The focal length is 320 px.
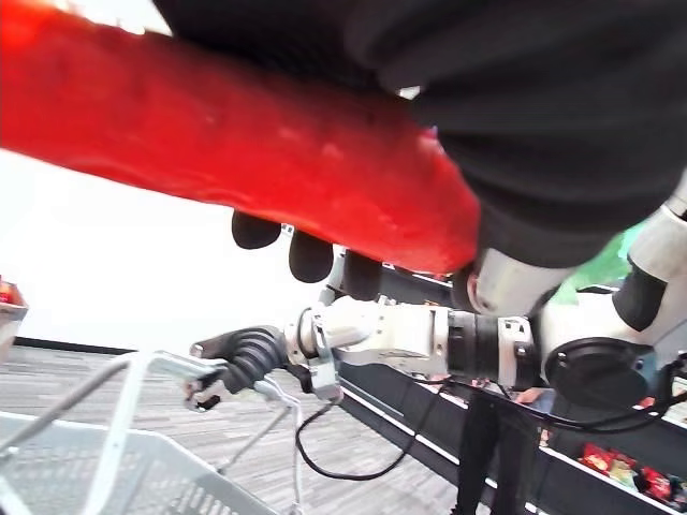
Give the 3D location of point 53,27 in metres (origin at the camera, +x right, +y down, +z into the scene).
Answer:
(-0.063, -0.051, 0.067)

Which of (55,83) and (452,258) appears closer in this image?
(55,83)

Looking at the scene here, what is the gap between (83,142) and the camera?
0.076 m

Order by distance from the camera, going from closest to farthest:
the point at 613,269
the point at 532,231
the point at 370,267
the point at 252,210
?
the point at 532,231 < the point at 252,210 < the point at 370,267 < the point at 613,269

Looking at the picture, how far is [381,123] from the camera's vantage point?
3.35 inches

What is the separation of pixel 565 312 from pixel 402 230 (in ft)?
0.915

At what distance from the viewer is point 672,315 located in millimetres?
265

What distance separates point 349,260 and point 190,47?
0.283 feet

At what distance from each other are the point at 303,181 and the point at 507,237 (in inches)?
2.10

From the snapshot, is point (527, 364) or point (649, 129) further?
point (527, 364)

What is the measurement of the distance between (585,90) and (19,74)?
10.5 cm

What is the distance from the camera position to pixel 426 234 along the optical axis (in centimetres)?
10.2

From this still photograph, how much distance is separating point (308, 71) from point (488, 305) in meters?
0.089

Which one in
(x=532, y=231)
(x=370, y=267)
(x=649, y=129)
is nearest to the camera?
(x=649, y=129)

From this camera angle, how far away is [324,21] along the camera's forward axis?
0.066 m

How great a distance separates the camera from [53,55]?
67 mm

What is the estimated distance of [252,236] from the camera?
12.7 centimetres

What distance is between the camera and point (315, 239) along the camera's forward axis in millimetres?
124

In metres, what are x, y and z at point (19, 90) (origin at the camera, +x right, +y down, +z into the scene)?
(-0.071, -0.038, 0.068)

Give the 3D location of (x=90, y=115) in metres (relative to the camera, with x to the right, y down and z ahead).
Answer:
(-0.058, -0.034, 0.073)

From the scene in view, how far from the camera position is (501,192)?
6.6 centimetres

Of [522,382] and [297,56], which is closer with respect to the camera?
[297,56]
